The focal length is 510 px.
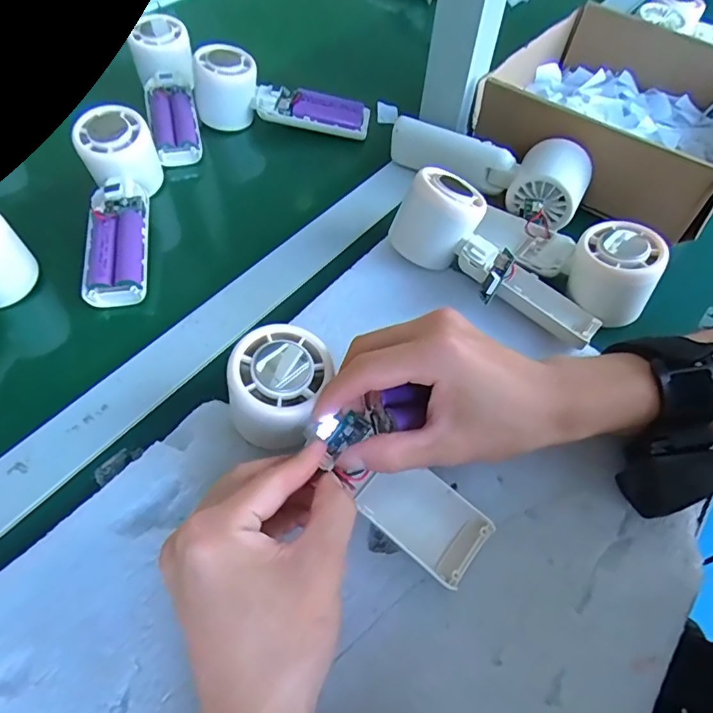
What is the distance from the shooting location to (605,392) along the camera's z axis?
268 millimetres

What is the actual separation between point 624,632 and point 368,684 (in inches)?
5.14

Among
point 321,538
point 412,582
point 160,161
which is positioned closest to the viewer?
point 321,538

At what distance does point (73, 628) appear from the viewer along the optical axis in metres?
0.246

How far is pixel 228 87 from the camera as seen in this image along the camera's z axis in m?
0.465

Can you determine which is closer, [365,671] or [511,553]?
[365,671]

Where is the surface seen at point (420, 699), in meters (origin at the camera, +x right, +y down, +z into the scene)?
(0.030, 0.161, 0.242)

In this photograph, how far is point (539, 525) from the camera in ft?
0.944

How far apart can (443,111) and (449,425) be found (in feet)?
1.117

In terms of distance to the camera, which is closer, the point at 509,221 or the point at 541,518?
the point at 541,518

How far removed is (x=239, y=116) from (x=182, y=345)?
257mm

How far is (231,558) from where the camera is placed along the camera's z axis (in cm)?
19.9

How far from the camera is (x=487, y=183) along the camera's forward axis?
0.435 m

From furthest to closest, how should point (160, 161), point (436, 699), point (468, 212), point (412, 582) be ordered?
point (160, 161)
point (468, 212)
point (412, 582)
point (436, 699)

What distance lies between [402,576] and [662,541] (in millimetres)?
146

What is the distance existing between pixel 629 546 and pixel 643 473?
42 millimetres

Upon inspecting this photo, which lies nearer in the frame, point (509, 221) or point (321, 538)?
point (321, 538)

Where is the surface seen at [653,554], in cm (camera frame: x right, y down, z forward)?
(16.2, 10.8, 28.1)

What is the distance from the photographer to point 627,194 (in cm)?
46.3

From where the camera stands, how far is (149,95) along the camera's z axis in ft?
1.572

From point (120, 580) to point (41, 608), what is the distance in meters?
0.036

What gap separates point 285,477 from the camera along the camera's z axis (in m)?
0.234

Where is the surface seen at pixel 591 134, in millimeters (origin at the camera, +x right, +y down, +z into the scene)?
(187, -177, 410)
